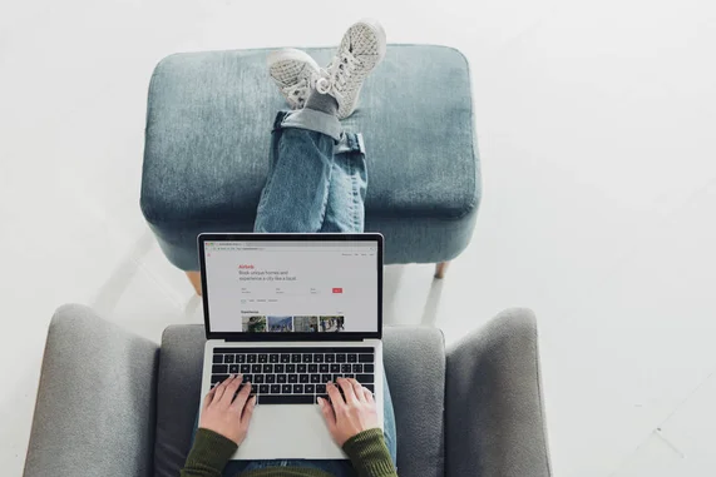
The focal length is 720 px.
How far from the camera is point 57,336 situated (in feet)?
3.72

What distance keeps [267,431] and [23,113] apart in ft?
4.14

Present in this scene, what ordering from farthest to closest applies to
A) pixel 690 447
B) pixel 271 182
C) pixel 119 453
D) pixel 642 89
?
pixel 642 89 > pixel 690 447 > pixel 271 182 > pixel 119 453

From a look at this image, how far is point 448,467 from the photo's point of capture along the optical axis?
123 centimetres

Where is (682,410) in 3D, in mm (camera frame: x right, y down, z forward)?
(751, 397, 1681)

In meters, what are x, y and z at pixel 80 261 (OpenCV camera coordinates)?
(-0.70, 0.06, 1.81)

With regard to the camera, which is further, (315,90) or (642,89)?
(642,89)

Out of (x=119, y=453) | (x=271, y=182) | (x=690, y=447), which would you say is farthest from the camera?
(x=690, y=447)

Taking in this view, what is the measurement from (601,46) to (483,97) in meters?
0.37

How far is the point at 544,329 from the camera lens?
5.77 ft

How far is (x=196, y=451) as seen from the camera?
1.13 m

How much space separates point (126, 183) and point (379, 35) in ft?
2.82

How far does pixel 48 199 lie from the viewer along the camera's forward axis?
187 cm

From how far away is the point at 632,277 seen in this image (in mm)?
1805

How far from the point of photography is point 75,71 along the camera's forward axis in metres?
2.01

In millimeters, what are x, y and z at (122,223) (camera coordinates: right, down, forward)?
(-604, -39, 1847)

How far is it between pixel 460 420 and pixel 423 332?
6.8 inches

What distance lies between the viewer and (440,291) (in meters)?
1.80

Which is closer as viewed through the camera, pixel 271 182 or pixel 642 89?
pixel 271 182

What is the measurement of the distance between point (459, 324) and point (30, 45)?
4.67 feet

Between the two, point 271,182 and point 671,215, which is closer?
point 271,182

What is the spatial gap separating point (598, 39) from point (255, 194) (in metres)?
1.16

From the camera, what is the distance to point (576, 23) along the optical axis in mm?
2056
